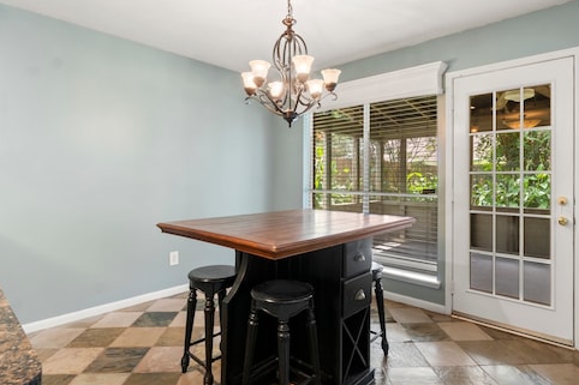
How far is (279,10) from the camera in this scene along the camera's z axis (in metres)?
2.64

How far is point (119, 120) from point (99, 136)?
0.74 feet

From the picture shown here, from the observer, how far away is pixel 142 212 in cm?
344

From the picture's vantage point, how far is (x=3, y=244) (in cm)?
274

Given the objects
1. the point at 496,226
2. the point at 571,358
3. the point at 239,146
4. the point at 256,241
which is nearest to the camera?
the point at 256,241

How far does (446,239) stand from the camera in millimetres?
3094

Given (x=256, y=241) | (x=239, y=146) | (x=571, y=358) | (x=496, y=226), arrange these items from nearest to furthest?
(x=256, y=241), (x=571, y=358), (x=496, y=226), (x=239, y=146)

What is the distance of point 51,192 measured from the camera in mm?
2937

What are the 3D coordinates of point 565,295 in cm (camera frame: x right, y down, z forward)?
(195, 73, 249)

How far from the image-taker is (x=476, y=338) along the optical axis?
265 centimetres

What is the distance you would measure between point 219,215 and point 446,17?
9.34 ft

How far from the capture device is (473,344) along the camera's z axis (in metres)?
2.56

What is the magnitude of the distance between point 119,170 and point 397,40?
2740mm

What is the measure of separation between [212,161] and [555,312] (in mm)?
3315

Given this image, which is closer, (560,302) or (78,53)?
(560,302)

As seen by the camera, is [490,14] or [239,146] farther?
[239,146]

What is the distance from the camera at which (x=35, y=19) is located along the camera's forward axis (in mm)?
2805

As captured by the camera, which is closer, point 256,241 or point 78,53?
point 256,241

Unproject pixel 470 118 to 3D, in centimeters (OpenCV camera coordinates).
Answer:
(151, -62, 293)

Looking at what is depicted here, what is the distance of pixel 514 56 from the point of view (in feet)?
8.76

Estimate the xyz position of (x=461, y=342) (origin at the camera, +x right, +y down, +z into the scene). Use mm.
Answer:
(1249, 1082, 2591)

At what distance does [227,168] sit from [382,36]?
2118mm

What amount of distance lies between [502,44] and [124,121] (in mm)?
3241
